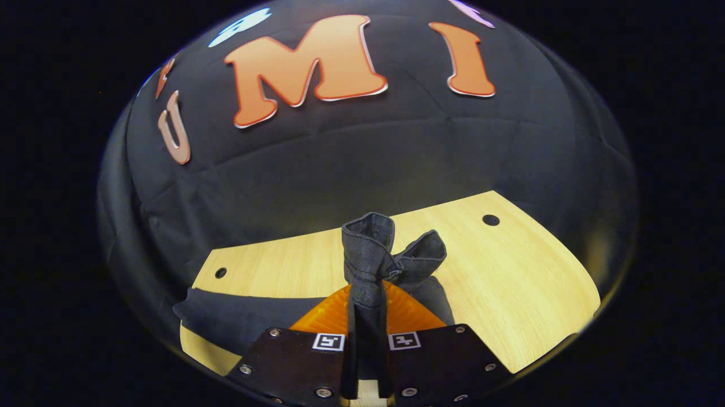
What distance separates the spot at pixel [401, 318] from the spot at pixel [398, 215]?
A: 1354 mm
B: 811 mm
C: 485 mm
C
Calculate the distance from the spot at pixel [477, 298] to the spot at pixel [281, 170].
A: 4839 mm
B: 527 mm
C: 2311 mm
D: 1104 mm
B
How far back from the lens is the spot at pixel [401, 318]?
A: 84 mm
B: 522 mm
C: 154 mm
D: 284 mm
A
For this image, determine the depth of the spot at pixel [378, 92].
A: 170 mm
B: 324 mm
B
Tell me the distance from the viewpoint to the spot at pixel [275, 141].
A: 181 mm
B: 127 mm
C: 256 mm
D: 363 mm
D
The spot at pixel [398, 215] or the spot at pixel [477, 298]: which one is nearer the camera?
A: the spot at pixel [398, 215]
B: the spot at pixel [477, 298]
B
